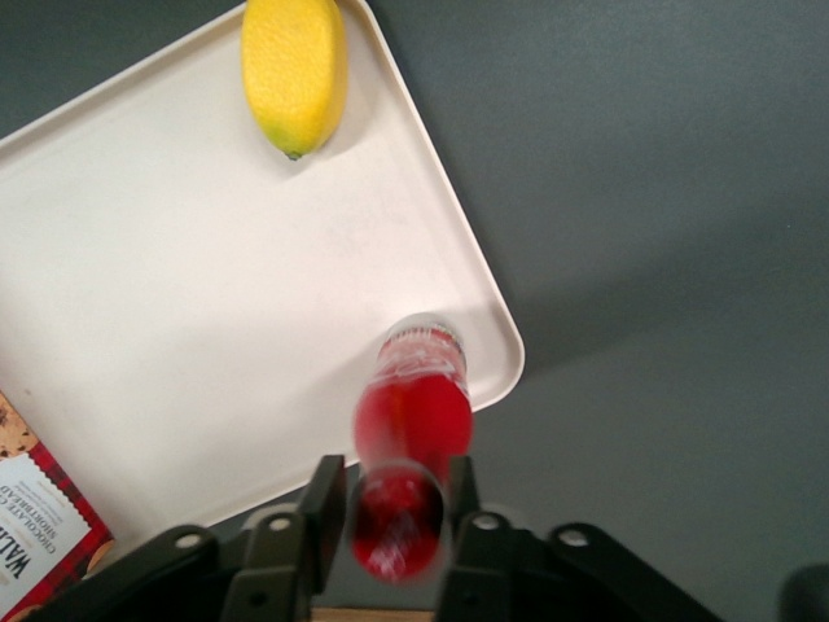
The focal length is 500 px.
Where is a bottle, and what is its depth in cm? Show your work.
Location: (412, 415)
Opposite edges: (357, 447), (467, 449)
Size in pixels = √((467 - 357)² + (449 - 447)²) = 110 px
Actual size ≈ 4.4 cm
Depth = focal length × actual size / size in pixels = 500 × 4.4 / 110 = 20.0 cm
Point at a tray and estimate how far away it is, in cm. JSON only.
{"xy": [205, 285], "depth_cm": 30.3}
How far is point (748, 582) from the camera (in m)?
0.359
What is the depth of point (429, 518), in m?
0.136
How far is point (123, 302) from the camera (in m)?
0.306
